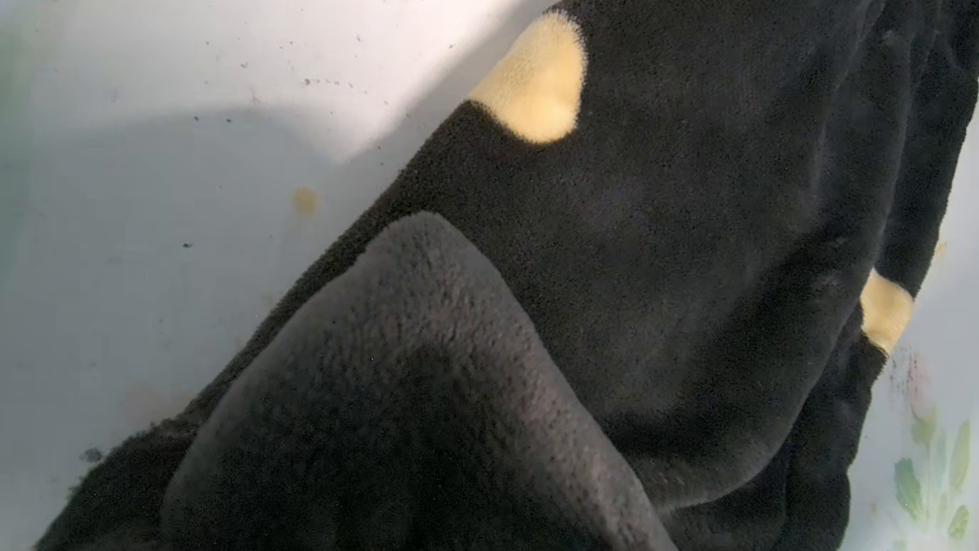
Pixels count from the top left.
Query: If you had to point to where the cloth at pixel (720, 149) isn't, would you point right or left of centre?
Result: Left
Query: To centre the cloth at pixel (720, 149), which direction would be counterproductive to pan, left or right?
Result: Left
